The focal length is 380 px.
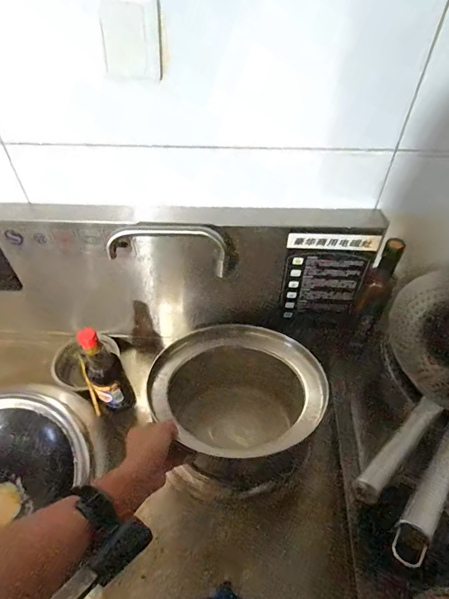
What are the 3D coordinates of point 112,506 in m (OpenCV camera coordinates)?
(-0.131, 0.242, 0.423)

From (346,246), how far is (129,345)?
1.688 ft

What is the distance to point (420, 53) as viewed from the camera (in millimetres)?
525

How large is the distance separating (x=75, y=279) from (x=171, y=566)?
0.719m

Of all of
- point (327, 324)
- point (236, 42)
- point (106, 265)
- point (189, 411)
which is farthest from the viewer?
point (106, 265)

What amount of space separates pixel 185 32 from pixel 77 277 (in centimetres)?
64.7

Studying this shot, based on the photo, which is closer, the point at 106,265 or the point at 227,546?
the point at 227,546

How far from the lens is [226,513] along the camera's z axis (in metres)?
0.637

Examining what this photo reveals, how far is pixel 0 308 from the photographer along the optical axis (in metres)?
0.959

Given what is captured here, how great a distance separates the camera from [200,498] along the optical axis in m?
0.661

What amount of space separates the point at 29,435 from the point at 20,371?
35.3cm

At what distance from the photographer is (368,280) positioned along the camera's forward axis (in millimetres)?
747

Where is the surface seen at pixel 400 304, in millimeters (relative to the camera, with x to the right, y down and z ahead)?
(319, 12, 706)

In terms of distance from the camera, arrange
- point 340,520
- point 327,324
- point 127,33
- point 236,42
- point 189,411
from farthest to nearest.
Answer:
point 327,324 > point 189,411 > point 340,520 > point 236,42 > point 127,33

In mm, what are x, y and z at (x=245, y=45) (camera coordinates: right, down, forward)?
(28, -341, 565)

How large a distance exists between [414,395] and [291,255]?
30.8 centimetres

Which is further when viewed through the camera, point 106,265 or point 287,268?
point 106,265

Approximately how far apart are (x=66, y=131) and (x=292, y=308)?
503 mm

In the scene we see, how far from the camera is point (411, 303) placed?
0.716 m

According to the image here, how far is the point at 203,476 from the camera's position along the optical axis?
0.679 m

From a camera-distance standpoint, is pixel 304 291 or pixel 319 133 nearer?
pixel 319 133

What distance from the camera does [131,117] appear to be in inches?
24.89

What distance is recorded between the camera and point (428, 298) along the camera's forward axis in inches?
28.63
